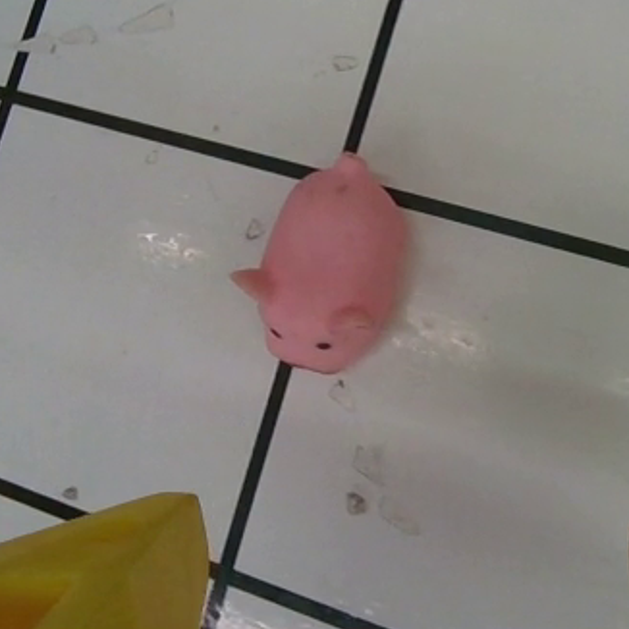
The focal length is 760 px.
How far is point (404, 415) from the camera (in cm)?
18.2
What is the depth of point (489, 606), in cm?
17.4
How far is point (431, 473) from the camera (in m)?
0.180
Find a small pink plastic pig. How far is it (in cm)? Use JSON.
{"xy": [328, 278], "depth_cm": 16.3}
